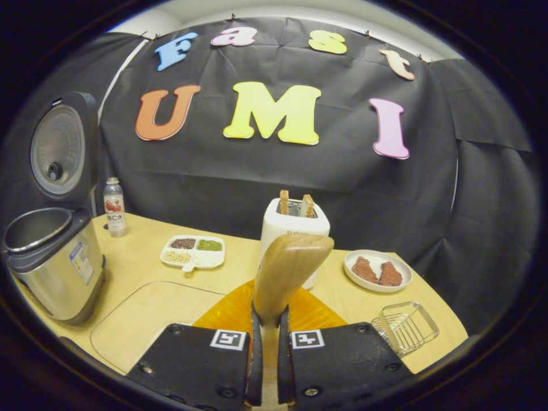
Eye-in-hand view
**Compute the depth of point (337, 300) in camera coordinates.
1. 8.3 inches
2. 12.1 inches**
2.

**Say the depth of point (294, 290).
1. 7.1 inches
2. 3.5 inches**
2.

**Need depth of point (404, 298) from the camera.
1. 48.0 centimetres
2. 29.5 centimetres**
2.

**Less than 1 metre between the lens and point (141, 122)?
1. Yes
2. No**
1.

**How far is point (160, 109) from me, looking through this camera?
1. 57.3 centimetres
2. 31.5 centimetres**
1.

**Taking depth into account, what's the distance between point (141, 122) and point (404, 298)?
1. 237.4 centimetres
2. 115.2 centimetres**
2.

